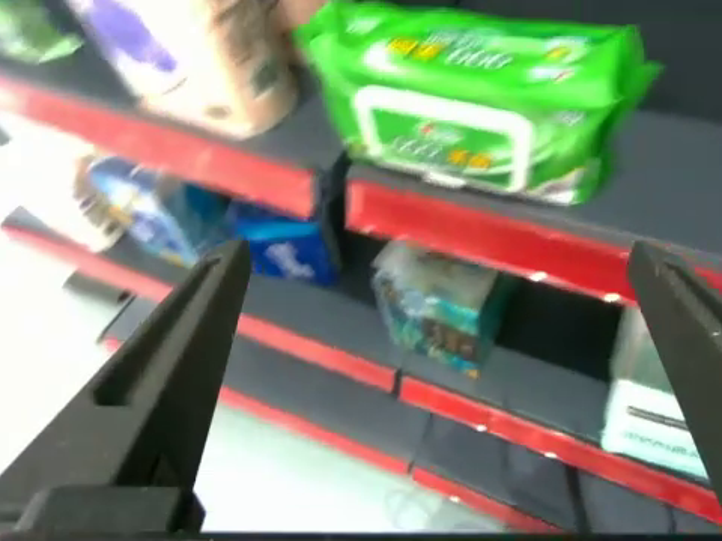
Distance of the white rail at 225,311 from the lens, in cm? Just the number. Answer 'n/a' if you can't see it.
n/a
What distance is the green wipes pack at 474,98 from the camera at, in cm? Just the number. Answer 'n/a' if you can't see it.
28.0
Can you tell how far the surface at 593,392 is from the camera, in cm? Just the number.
66.0
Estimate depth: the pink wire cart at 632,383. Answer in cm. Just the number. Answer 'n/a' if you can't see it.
n/a
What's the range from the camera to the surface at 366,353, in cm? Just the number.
79.8
